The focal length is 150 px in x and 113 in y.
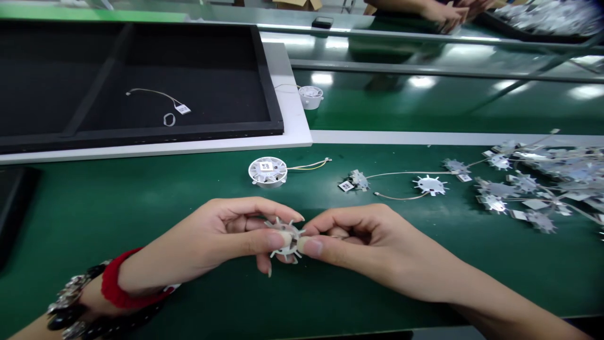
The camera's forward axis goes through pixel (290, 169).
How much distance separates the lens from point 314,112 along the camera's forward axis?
1.704 metres

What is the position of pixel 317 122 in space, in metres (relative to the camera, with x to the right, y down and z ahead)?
(0.297, -0.676, 1.596)

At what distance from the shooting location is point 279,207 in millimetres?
120

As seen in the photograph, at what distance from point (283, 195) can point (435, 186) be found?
0.226 metres

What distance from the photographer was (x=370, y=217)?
0.359 ft

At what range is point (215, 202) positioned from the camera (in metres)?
0.124

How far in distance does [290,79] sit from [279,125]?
0.180 m

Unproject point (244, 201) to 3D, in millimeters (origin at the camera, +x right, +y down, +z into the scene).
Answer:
(-38, 37, 125)

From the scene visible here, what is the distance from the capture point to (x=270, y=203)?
4.82 inches

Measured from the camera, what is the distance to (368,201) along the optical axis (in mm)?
215

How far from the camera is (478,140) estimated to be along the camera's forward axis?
28.7 cm

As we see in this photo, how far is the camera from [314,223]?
12.1cm

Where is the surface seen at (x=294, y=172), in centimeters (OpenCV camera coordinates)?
(0.7, 0.8, 22.7)

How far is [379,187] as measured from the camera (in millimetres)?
226
